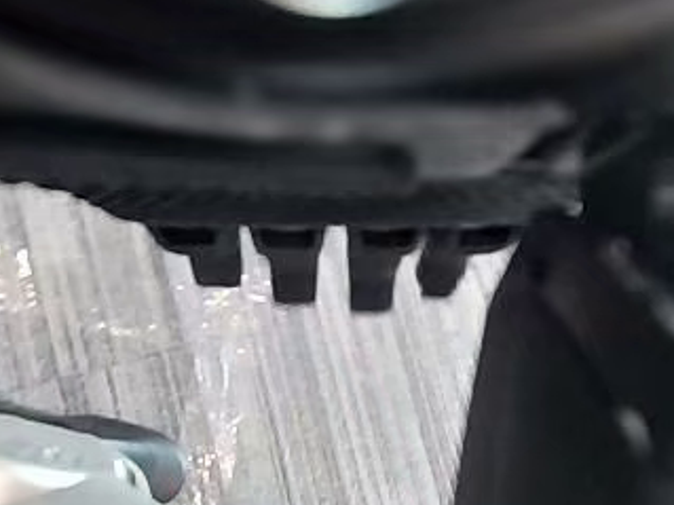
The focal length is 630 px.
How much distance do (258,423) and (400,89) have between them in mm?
568

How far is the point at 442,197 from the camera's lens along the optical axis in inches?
2.41

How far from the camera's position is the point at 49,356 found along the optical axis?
562mm

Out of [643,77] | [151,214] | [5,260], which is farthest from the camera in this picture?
[5,260]

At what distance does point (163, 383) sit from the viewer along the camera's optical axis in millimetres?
582

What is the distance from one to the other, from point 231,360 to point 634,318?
569 mm

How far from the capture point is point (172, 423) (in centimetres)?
58.3

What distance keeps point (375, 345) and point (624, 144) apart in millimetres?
590

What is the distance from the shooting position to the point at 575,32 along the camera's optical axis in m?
0.04

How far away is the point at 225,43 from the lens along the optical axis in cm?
4.5

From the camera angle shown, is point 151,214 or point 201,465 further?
point 201,465

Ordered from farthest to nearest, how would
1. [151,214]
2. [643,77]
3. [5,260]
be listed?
[5,260]
[151,214]
[643,77]

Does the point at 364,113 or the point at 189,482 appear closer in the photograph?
the point at 364,113

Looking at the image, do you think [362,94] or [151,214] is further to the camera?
[151,214]

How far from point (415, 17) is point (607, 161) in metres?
0.02

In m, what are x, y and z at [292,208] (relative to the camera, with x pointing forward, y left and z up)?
(0.068, 0.005, 0.005)

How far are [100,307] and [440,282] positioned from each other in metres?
0.49

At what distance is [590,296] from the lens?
4.9cm

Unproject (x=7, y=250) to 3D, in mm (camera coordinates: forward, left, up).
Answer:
(560, 294, 1)

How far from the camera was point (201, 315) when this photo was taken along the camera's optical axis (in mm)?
594

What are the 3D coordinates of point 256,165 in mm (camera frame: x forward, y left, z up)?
(55, 7, 7)

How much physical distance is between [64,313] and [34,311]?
2.5 centimetres

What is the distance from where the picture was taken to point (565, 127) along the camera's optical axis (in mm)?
49
